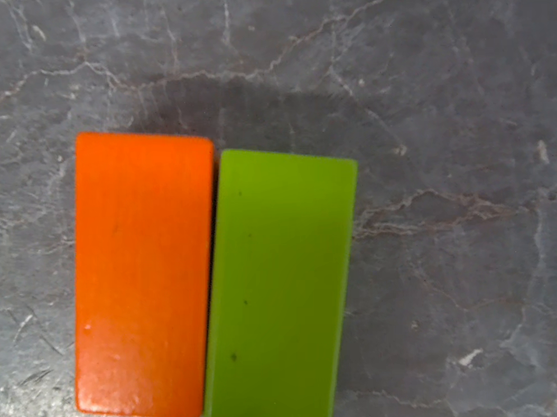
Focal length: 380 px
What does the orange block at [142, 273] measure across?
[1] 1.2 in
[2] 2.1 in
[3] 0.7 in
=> [1]
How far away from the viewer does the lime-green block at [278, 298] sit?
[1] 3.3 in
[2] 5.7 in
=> [1]
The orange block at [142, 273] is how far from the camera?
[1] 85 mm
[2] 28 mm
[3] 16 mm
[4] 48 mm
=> [1]
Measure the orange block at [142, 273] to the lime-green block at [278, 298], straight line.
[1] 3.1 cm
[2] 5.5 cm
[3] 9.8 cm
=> [1]
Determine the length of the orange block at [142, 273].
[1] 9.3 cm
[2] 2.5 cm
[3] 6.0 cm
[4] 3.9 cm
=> [3]
